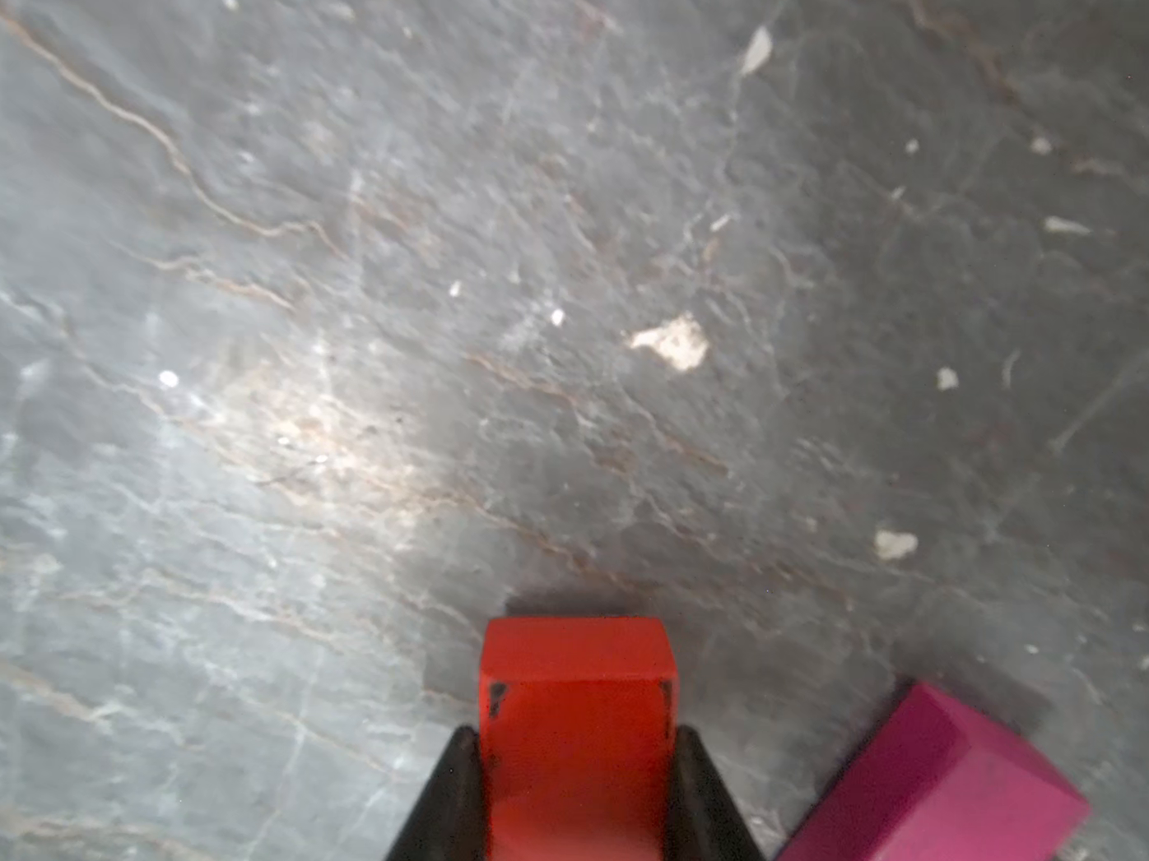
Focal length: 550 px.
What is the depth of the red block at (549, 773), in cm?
8.4
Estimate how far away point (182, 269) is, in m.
0.083
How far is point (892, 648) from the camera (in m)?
0.102
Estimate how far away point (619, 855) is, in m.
0.085
